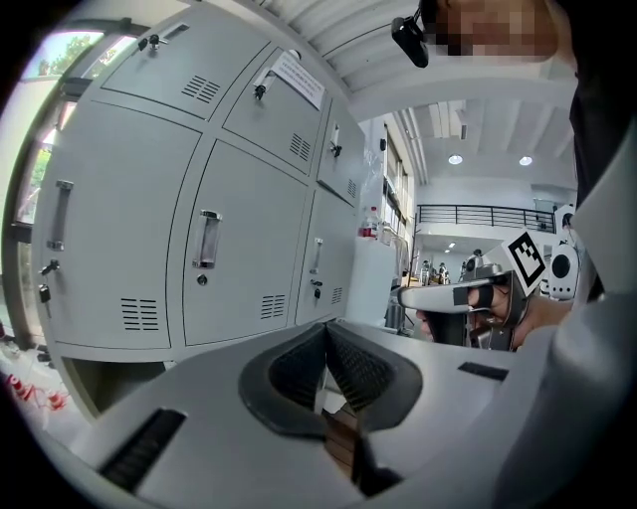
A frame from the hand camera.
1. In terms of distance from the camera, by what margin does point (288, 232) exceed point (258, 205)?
70 millimetres
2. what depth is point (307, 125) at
382 millimetres
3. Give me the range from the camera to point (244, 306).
314 millimetres
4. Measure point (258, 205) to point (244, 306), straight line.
235 millimetres
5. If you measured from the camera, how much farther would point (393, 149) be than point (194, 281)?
3505 millimetres
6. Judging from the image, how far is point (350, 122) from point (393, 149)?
4552 millimetres
